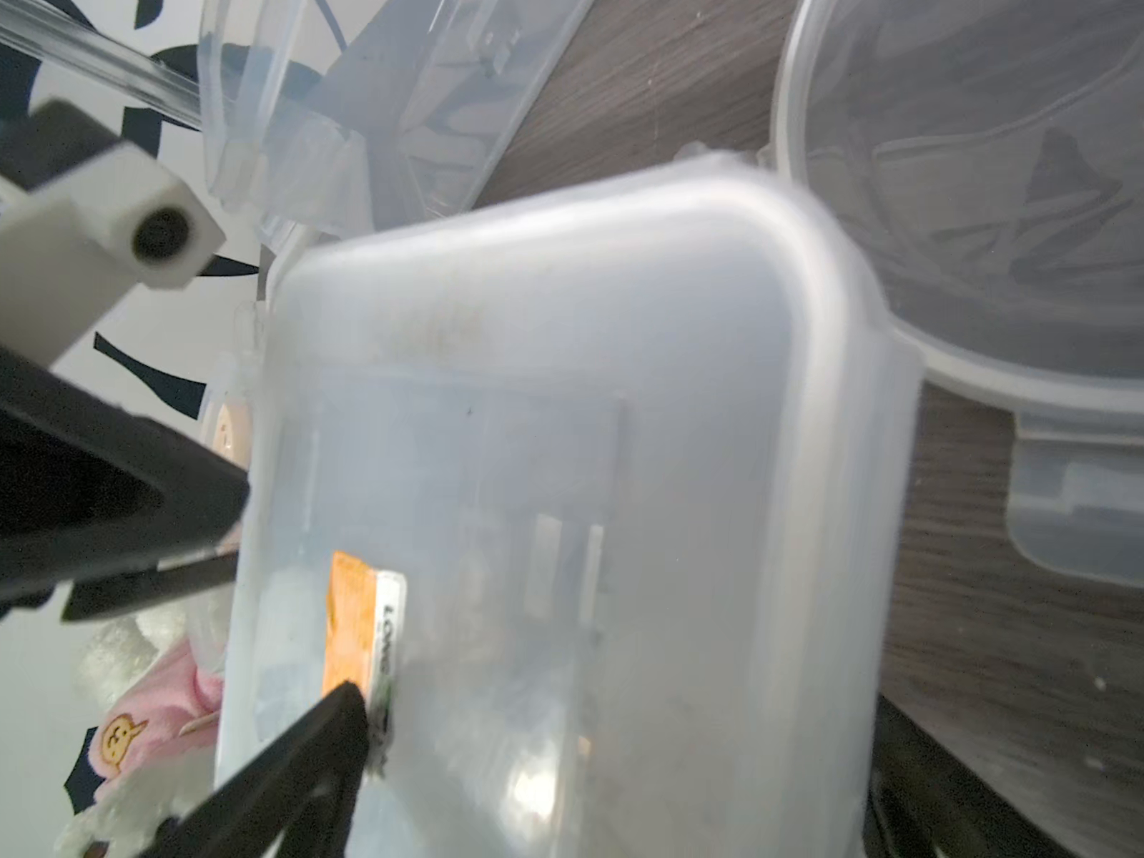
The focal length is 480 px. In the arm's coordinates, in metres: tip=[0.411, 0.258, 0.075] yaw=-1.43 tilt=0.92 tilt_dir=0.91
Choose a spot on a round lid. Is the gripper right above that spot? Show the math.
Round lid: pixel (1069, 223)
Going straight down, the gripper lands at: (765, 648)
Error right in the image: about 0.073 m
Error up in the image: about 0.093 m
Image right, in the arm's axes = (cos(yaw), sin(yaw)) = (cos(-1.43), sin(-1.43)) = (0.140, -0.990)
Image up, in the arm's axes = (-sin(yaw), cos(yaw)) = (0.990, 0.140)
Move = error right * image right + error up * image up = 0.073 * (0.140, -0.990) + 0.093 * (0.990, 0.140) = (0.102, -0.059) m
Goal = tip + move = (0.411, 0.258) + (0.102, -0.059) = (0.513, 0.199) m
Length of the move = sqrt(0.102^2 + (-0.059)^2) = 0.118 m
Lined up (within 0.02 m)? 0.118 >= 0.02, so no
